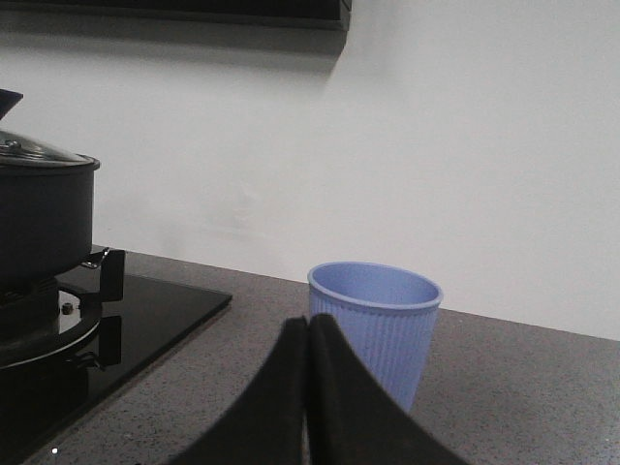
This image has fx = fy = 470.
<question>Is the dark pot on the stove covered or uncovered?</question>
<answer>Covered with a lid</answer>
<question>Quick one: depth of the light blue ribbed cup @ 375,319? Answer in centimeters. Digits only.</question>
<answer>25.7</answer>
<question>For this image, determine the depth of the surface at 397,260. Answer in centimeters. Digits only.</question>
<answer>58.8</answer>
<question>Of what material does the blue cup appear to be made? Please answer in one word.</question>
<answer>Plastic</answer>
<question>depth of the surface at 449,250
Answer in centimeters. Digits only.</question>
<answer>56.8</answer>
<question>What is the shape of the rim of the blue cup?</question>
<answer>The rim of the blue cup is round.</answer>
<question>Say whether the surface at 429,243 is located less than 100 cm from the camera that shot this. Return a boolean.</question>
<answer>true</answer>
